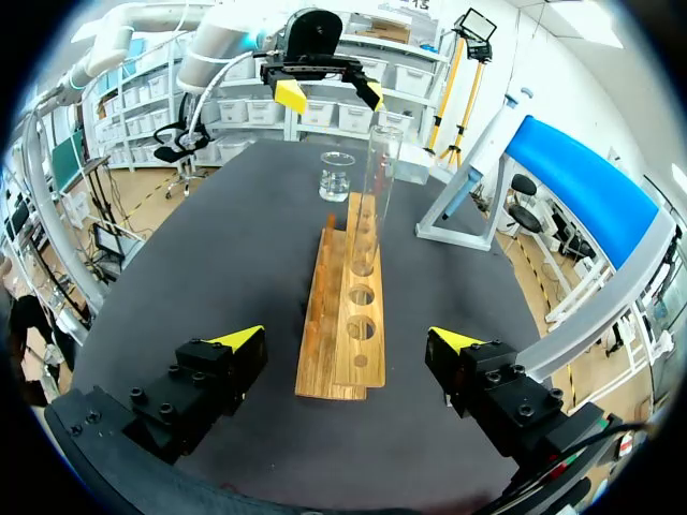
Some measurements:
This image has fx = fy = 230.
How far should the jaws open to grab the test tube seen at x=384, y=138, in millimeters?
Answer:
approximately 18mm
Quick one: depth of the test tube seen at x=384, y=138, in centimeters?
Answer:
approximately 12cm
